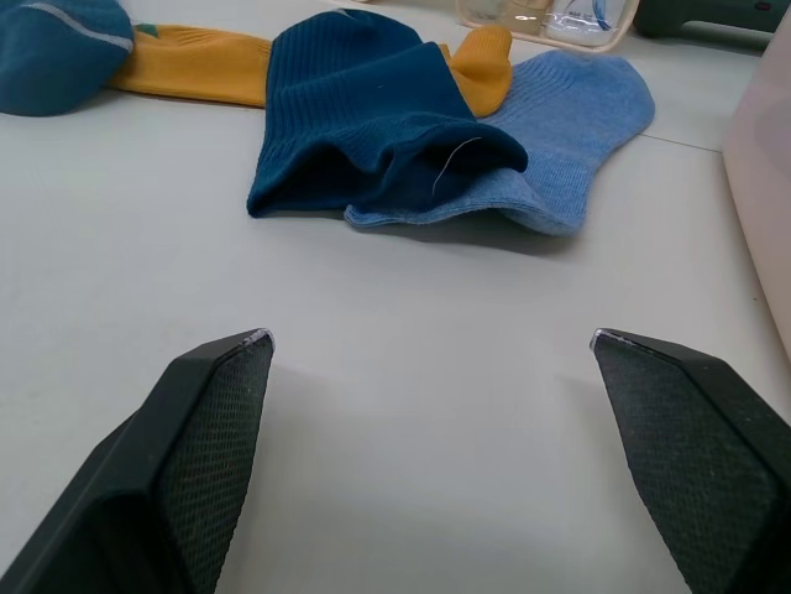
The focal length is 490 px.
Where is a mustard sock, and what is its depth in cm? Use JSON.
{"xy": [188, 62], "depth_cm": 21.9}
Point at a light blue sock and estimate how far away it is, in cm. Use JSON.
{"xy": [572, 108], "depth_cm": 23.5}
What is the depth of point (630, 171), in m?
0.20
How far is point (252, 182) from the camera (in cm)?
17.0
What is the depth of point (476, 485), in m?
0.10
